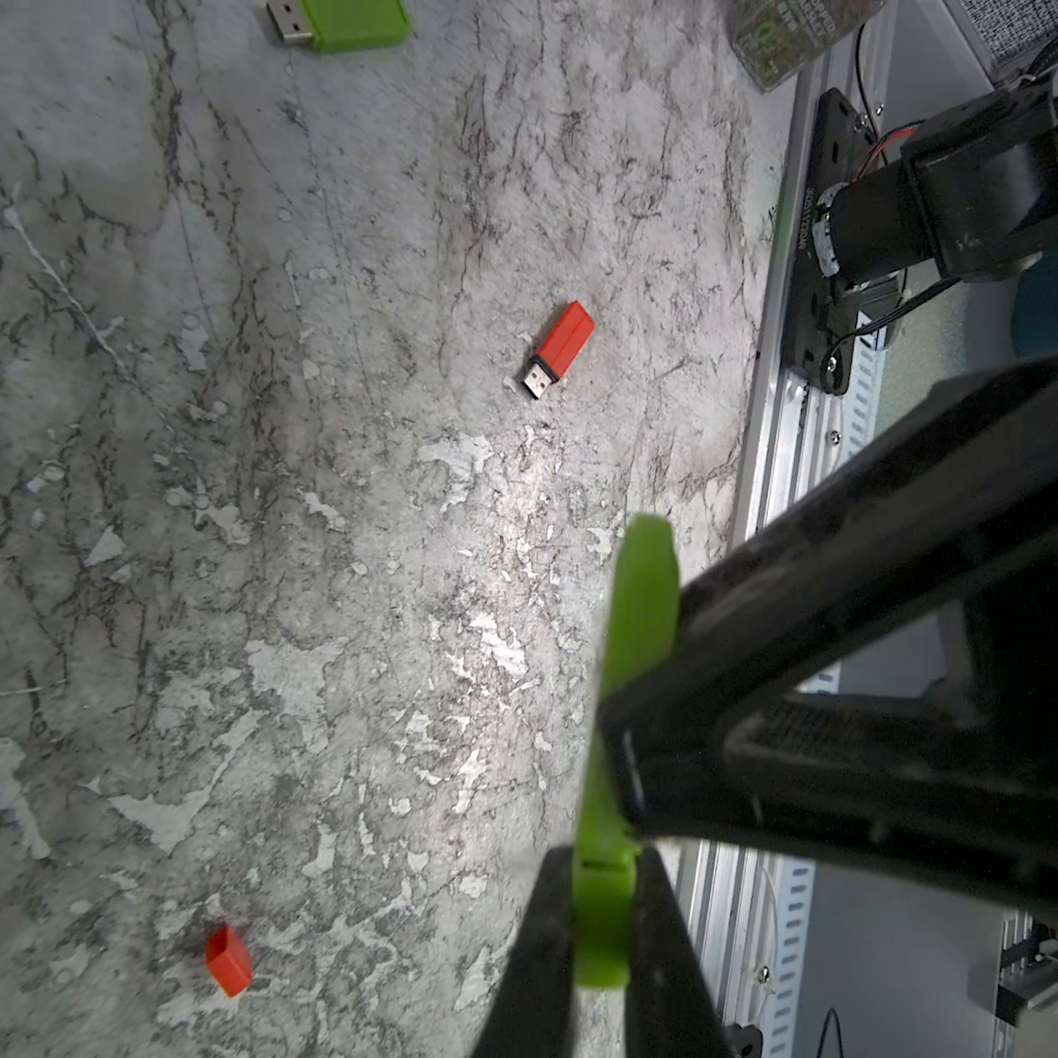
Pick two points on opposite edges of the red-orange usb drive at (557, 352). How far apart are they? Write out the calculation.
True size: about 5.0 cm
Endpoints: (530, 393), (585, 311)
Apparent size = sqrt((585 - 530)^2 + (393 - 311)^2) = 99 px
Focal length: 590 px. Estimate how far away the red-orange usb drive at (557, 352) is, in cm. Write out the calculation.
Depth = focal length * true size / apparent size = 590 * 5.0 / 99 = 29.8 cm
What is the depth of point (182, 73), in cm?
20.7
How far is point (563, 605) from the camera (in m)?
0.302
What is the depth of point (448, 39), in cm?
26.3
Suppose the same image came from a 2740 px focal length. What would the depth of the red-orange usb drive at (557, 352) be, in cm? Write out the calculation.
Depth = focal length * true size / apparent size = 2740 * 5.0 / 99 = 138.4 cm
